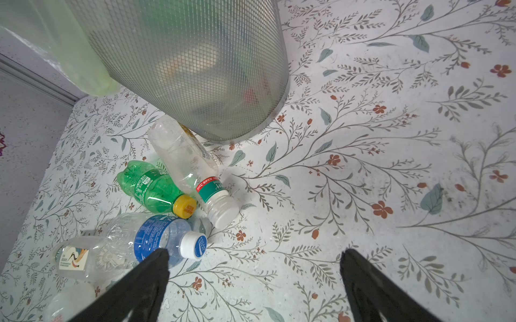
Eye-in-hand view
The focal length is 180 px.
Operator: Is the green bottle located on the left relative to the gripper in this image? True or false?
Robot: true
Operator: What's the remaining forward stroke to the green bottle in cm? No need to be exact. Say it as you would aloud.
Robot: seventeen centimetres
